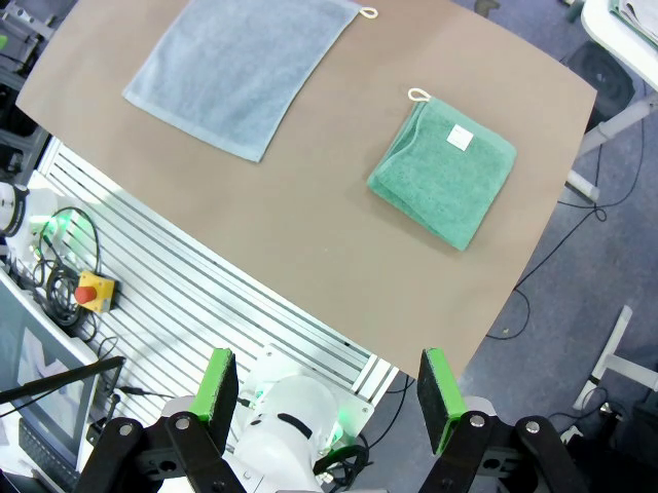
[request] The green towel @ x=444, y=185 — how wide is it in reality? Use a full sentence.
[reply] The real-world width of the green towel @ x=444, y=185 is close to 16.9 centimeters.
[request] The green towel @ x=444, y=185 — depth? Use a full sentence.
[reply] The distance from the camera to the green towel @ x=444, y=185 is 50.6 centimeters.
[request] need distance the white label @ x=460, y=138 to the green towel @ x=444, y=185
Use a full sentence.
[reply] The actual distance between the white label @ x=460, y=138 and the green towel @ x=444, y=185 is close to 8.0 centimeters.
